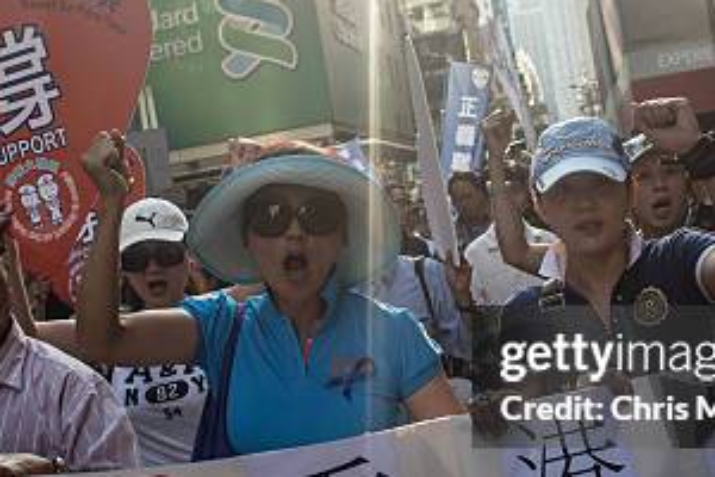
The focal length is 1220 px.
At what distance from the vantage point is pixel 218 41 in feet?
149

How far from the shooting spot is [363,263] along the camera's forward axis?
3018 mm

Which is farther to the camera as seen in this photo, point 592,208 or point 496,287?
point 496,287

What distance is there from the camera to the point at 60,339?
330 cm

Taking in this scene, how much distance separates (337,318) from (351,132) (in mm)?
46873

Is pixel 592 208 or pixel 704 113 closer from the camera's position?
pixel 592 208

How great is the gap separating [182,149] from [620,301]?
42.7m

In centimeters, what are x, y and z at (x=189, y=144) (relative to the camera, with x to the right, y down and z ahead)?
(-617, -346, 4470)

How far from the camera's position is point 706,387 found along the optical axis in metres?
2.62

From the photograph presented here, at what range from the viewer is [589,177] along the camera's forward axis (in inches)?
116

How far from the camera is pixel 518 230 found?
4.54 meters

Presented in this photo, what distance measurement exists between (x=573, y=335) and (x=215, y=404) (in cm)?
86

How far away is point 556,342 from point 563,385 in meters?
0.16

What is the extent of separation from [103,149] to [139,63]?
7.52 feet

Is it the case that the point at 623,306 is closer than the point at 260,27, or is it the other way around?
the point at 623,306

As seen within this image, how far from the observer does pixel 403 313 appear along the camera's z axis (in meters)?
2.89

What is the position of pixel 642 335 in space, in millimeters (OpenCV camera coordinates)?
(653, 221, 2817)

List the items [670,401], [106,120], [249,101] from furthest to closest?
1. [249,101]
2. [106,120]
3. [670,401]

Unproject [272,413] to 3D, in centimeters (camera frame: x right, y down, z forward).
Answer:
(-19, 39, 270)

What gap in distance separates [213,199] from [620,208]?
995 millimetres

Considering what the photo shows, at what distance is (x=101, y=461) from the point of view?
2479mm

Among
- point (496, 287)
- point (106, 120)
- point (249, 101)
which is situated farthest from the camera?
point (249, 101)

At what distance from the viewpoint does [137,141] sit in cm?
1369
